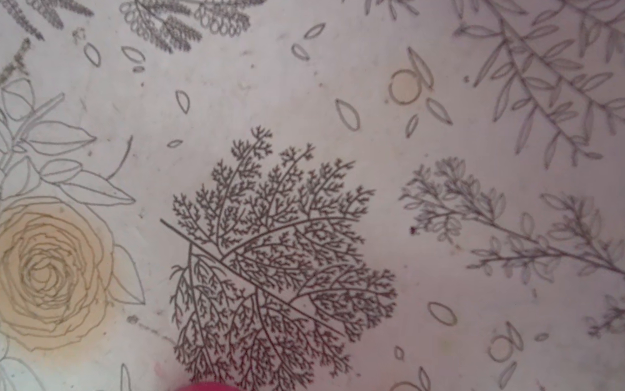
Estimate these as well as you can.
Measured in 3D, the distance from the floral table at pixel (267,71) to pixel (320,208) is 33 millimetres.
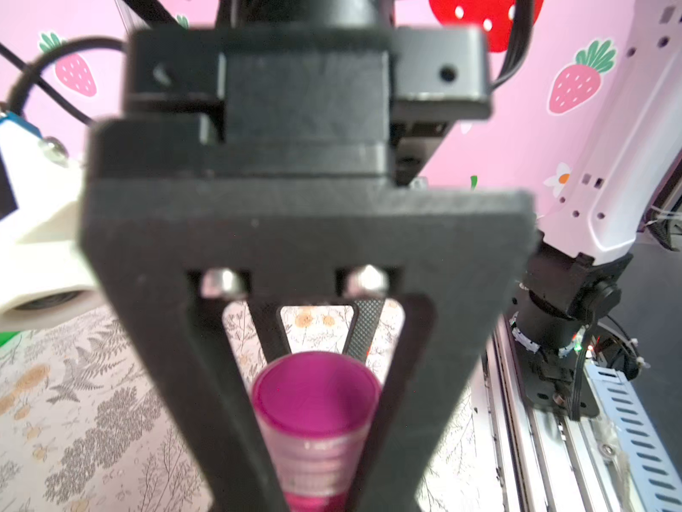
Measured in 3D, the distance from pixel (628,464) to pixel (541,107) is 469 millimetres.
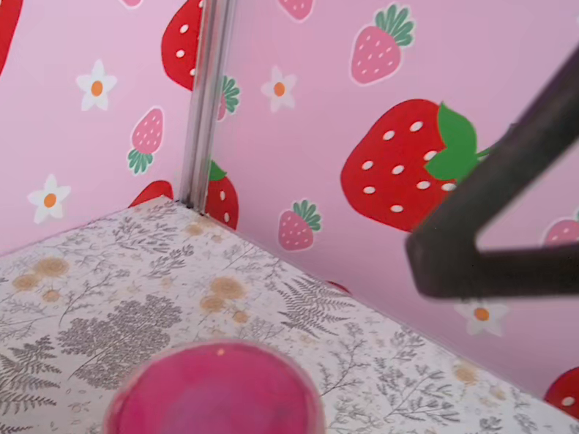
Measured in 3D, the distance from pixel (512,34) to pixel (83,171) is 518 millimetres.
